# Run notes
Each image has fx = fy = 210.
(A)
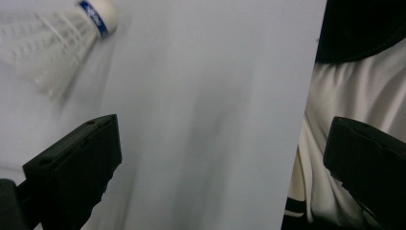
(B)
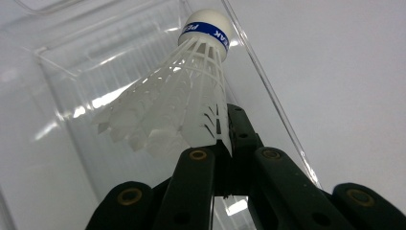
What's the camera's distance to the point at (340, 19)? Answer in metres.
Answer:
0.200
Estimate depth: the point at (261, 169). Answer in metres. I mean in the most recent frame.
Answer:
0.069
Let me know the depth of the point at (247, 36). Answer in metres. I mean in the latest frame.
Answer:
0.195
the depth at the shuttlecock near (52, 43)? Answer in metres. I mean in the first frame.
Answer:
0.125
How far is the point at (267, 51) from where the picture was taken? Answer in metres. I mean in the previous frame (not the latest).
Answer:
0.178
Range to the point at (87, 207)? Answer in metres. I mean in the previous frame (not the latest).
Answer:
0.069
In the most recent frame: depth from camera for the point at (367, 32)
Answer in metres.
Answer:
0.200
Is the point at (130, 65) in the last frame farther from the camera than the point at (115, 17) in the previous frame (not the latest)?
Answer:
yes
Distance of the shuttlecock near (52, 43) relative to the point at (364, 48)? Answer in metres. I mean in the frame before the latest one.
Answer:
0.246
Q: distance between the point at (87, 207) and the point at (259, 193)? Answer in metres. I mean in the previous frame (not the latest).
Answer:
0.142
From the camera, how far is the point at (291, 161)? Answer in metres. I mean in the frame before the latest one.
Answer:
0.178
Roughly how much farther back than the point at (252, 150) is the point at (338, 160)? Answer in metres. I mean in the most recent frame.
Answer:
0.107
